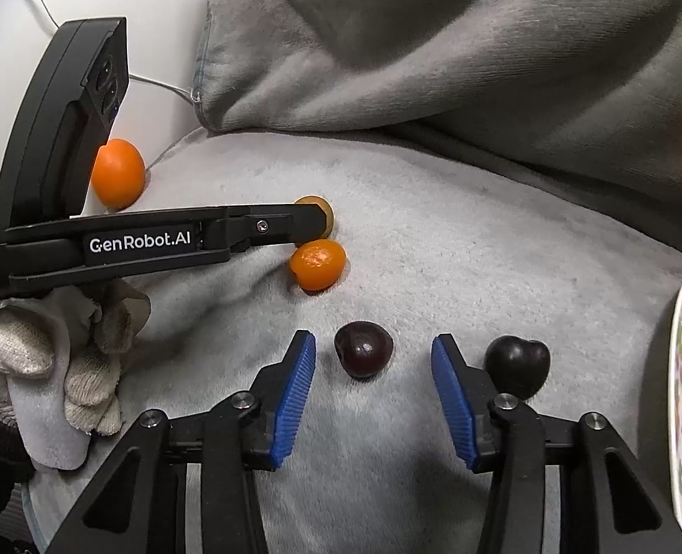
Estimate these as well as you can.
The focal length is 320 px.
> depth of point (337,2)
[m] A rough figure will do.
Estimated at 0.16 metres.
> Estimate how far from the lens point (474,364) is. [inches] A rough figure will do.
5 inches.
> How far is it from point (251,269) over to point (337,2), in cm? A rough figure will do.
~19 centimetres
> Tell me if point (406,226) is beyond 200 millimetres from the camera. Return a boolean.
false
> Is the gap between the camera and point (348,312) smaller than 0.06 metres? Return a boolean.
false
